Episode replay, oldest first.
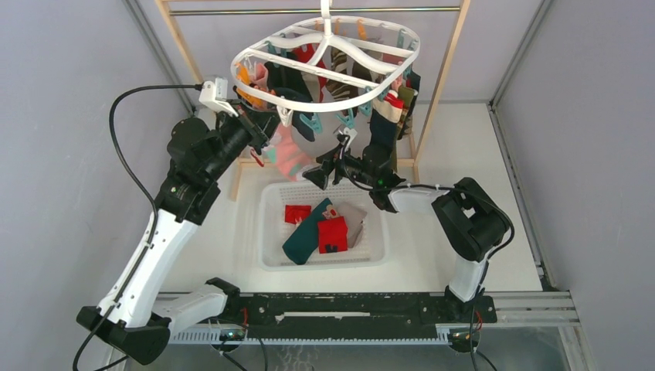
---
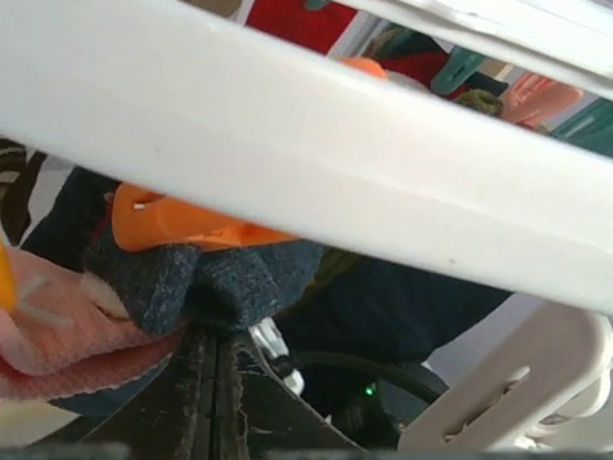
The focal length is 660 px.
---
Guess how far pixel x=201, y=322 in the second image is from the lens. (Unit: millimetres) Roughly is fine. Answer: 129
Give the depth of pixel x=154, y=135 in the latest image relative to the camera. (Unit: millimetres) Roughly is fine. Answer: 75
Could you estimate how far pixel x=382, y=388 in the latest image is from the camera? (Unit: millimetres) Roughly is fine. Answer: 360
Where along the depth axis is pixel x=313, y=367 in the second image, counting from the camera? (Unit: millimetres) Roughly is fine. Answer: 392
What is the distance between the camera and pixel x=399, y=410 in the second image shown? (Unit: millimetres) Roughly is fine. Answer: 354
